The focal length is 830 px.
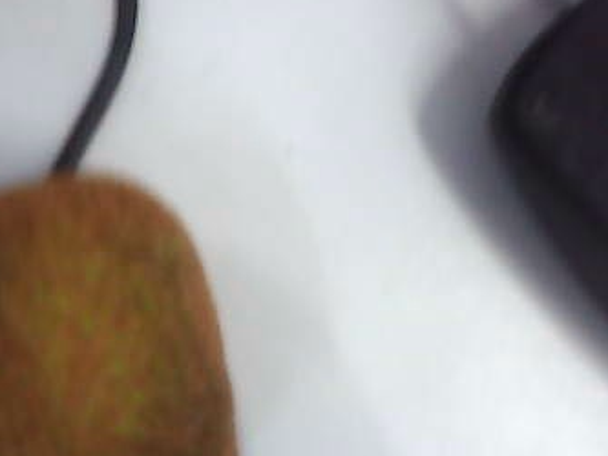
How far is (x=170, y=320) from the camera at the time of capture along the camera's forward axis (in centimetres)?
11.3

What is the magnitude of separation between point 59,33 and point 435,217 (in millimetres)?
82

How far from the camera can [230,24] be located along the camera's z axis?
0.163 meters

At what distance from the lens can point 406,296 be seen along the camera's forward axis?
0.164m

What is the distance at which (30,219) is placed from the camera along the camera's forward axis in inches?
4.42

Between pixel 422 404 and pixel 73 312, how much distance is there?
0.080m

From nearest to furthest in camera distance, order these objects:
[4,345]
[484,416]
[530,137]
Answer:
[4,345] → [530,137] → [484,416]

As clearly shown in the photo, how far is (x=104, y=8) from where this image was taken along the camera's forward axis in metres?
0.160

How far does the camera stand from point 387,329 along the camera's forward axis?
0.534 feet

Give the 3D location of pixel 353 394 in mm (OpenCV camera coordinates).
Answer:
(9, 32, 161)

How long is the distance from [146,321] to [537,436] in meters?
0.089

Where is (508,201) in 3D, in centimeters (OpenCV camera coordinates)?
(4.0, -0.5, 16.7)

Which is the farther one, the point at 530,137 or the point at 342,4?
the point at 342,4

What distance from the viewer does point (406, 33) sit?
167 mm

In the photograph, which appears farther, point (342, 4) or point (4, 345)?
point (342, 4)

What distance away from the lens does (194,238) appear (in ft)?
0.523

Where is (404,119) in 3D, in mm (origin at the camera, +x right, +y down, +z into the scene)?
(20, -21, 166)

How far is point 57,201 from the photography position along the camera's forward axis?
11.6 cm

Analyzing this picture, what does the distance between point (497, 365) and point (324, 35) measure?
0.238 feet

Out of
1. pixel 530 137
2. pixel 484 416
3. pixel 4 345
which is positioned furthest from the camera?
pixel 484 416

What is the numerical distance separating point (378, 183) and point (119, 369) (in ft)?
0.243

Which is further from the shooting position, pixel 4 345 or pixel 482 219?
pixel 482 219
